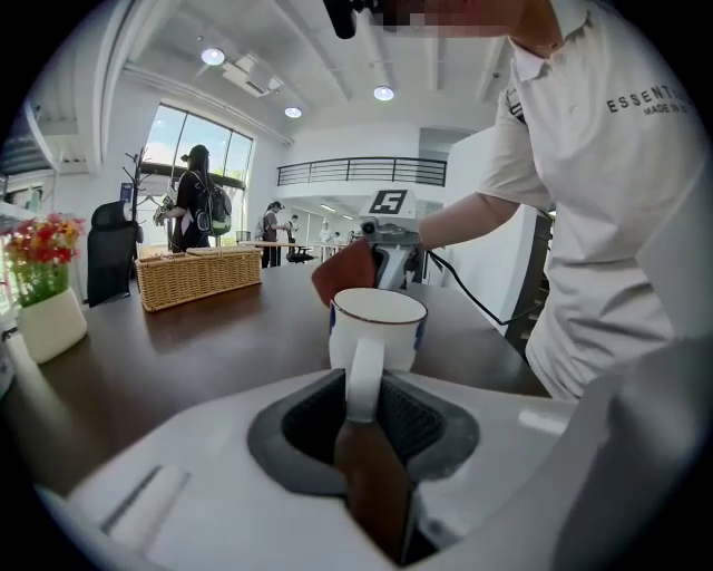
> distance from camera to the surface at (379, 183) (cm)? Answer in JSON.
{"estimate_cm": 483.0}
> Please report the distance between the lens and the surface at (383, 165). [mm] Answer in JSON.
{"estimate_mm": 4645}
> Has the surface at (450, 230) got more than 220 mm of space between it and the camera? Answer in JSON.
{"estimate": true}
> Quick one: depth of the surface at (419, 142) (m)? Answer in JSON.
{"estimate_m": 4.136}
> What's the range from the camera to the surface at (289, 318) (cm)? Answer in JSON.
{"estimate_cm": 28.2}
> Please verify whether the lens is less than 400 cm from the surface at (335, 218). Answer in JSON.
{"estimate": false}
